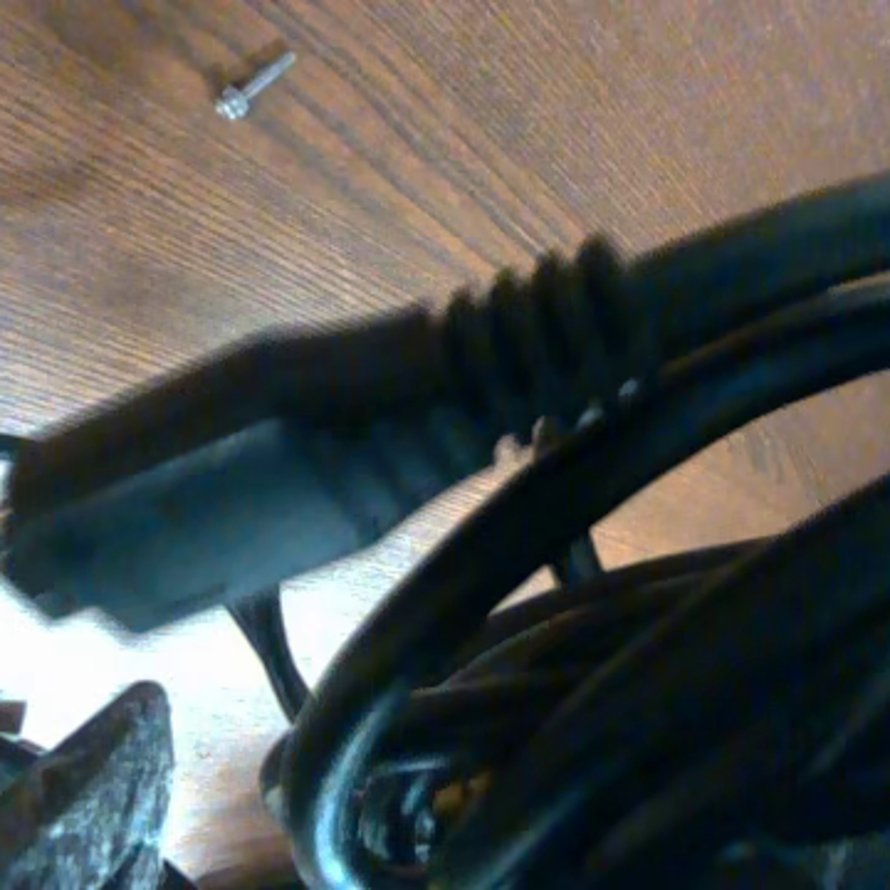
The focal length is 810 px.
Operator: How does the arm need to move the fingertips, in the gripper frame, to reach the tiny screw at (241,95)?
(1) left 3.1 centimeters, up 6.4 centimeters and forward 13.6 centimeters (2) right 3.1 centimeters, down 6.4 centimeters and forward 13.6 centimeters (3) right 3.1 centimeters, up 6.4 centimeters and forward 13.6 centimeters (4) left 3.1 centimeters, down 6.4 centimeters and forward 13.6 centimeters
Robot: 1
